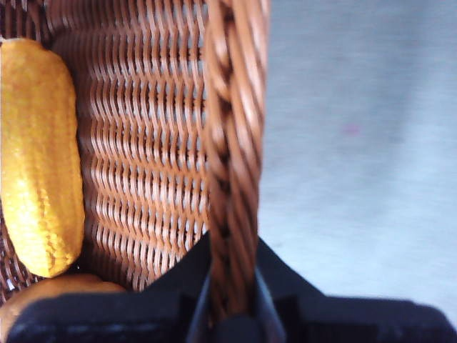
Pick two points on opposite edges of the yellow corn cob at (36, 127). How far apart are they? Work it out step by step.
Actual size: about 14.1 cm
Edge pixels: (31, 40), (47, 277)
Apparent size = sqrt((47 - 31)^2 + (277 - 40)^2) = 238 px
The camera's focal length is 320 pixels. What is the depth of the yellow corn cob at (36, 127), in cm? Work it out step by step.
Distance from the camera = focal length * actual size / apparent size = 320 * 14.1 / 238 = 19.0 cm
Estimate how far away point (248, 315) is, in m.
0.095
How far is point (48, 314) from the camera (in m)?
0.053
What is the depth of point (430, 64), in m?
0.265
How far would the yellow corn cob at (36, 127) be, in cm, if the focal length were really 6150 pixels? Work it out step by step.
Distance from the camera = focal length * actual size / apparent size = 6150 * 14.1 / 238 = 364.3 cm
